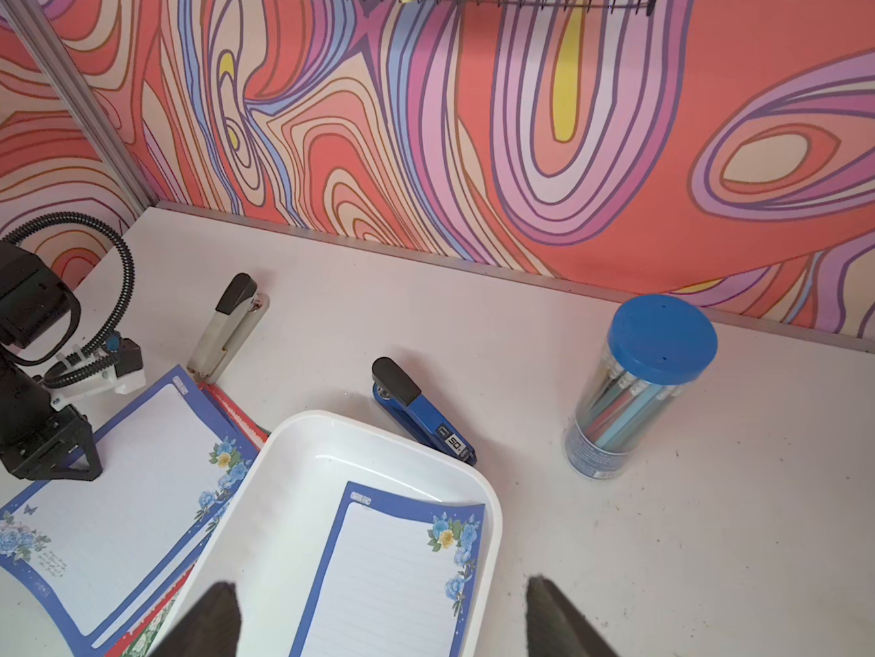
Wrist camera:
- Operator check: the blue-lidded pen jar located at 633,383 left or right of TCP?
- right
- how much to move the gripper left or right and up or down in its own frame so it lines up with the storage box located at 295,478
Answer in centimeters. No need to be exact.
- 11 centimeters to the left, then 26 centimeters down
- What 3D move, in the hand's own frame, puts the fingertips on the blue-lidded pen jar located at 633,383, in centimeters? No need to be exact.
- 18 centimeters to the right, then 7 centimeters down, then 22 centimeters forward
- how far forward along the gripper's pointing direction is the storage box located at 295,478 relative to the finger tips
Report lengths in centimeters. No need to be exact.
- 33 centimeters
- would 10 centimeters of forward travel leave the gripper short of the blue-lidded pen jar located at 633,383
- yes
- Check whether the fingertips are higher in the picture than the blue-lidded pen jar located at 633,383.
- no
